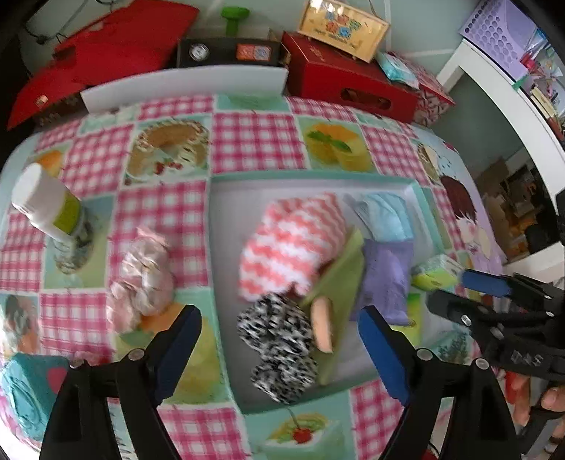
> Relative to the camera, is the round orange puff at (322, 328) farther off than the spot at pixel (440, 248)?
no
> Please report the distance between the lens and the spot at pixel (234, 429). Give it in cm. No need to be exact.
Estimated at 15 cm.
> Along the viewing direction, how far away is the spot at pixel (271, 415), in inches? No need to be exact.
Roughly 7 in.
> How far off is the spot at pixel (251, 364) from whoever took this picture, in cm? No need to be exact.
Maybe 18 cm.
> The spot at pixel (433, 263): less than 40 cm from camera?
yes
